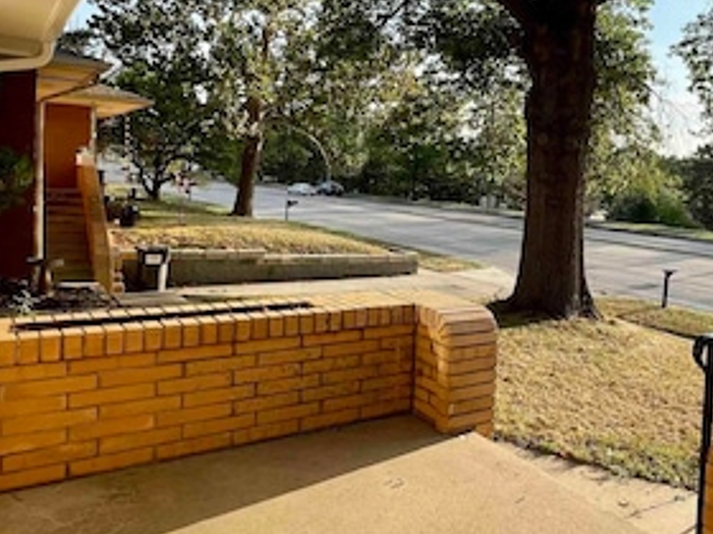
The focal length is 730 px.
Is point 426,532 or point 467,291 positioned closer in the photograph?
point 426,532

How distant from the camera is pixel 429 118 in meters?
12.3

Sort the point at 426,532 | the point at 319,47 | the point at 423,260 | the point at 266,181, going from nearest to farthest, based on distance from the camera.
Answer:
the point at 426,532 < the point at 319,47 < the point at 423,260 < the point at 266,181

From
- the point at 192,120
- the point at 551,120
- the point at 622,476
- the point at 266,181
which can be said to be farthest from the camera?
the point at 266,181

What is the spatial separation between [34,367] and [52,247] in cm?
1060

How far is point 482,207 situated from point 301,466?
132 ft

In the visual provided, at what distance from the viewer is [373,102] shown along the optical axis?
15595 millimetres

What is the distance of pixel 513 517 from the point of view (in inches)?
118

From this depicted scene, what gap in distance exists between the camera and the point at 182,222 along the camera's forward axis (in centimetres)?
1900

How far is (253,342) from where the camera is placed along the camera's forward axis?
3715 mm

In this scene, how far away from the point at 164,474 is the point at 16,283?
745 centimetres

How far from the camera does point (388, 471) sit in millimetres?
3434

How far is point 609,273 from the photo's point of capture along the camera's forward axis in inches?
659

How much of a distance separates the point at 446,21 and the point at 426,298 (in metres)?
7.67

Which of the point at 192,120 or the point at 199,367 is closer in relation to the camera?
the point at 199,367

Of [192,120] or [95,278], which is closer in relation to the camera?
[95,278]

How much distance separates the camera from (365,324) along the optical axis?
13.2ft

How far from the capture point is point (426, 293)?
4.41 m

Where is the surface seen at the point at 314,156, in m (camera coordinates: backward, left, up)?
(-50.60, 2.45, 7.61)

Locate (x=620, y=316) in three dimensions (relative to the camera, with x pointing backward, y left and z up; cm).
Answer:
(-1106, -417, -78)

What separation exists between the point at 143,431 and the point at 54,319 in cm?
65

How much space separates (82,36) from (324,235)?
1108cm

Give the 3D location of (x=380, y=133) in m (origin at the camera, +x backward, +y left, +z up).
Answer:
(-21.48, -0.84, 3.95)
